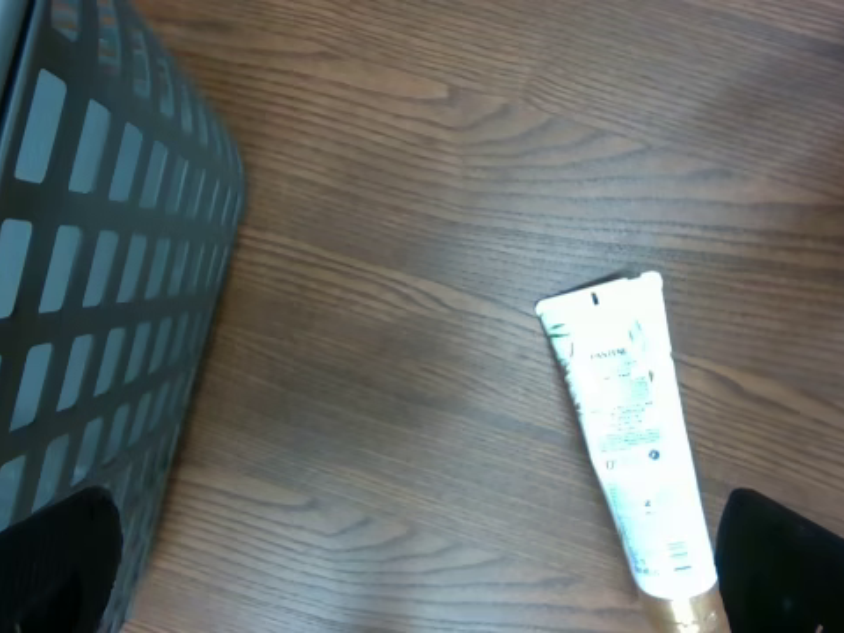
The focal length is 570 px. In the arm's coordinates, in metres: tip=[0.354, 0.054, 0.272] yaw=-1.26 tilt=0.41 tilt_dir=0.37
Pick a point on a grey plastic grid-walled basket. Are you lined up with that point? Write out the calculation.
Grey plastic grid-walled basket: at (92, 238)
Spot straight below the gripper: (419, 351)
Offset right in the image ≈ -0.101 m
Offset up in the image ≈ 0.055 m
Image right, in the arm's axes = (cos(yaw), sin(yaw)) = (cos(-1.26), sin(-1.26)) = (0.306, -0.952)
Image up, in the arm's axes = (-sin(yaw), cos(yaw)) = (0.952, 0.306)
Move = offset right * image right + offset up * image up = -0.101 * (0.306, -0.952) + 0.055 * (0.952, 0.306) = (0.021, 0.113) m
New position = tip + move = (0.354, 0.054) + (0.021, 0.113) = (0.375, 0.167) m
Length of the move = sqrt(0.021^2 + 0.113^2) = 0.115 m
Lined up (within 0.02 m)? 0.115 >= 0.02, so no
